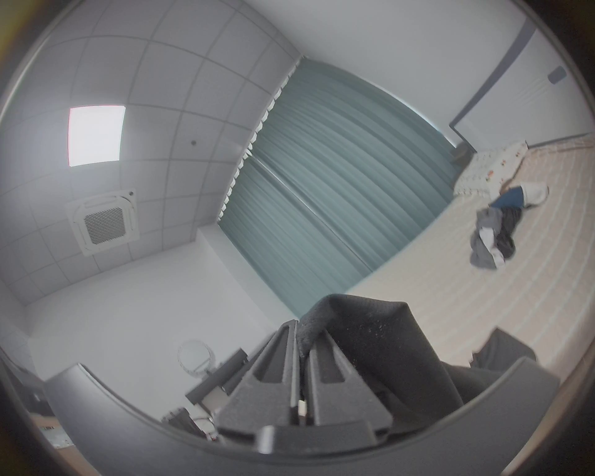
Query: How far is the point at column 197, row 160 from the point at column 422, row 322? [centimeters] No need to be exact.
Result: 273 cm
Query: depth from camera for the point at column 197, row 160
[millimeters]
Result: 1869 mm
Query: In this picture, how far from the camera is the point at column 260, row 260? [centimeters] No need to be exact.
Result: 284 cm
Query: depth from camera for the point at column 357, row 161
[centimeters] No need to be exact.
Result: 166 cm
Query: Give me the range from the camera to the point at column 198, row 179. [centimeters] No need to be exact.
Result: 211 cm
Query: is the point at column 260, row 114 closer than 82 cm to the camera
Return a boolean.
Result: False
